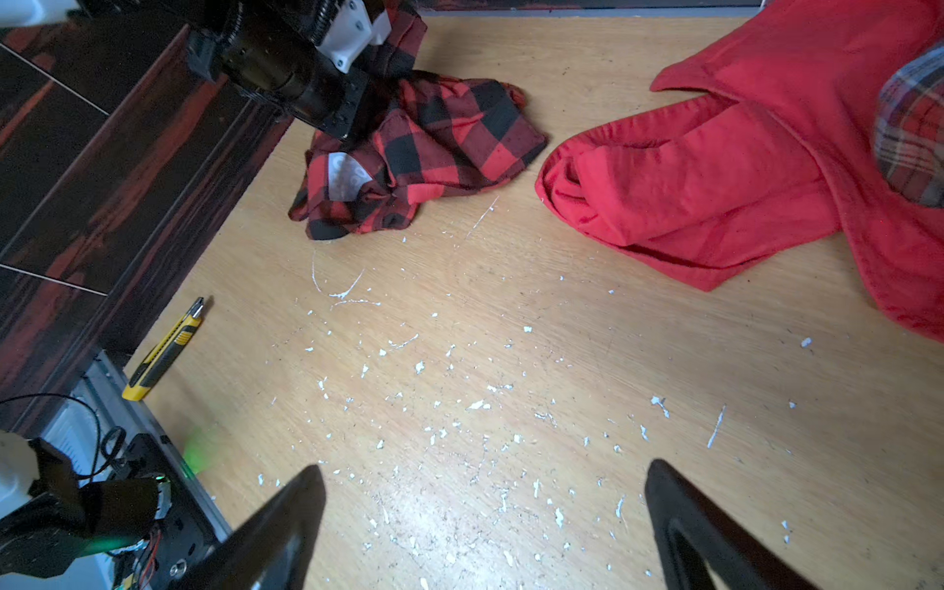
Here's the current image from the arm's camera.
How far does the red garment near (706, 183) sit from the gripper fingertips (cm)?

Around 25.6 centimetres

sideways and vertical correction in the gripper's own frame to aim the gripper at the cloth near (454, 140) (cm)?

2.0 centimetres left, 6.0 centimetres up

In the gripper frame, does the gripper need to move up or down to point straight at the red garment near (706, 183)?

Up

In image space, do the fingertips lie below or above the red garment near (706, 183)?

Below

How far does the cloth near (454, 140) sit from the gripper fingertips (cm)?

Around 35.9 centimetres

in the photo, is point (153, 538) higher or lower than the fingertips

Lower

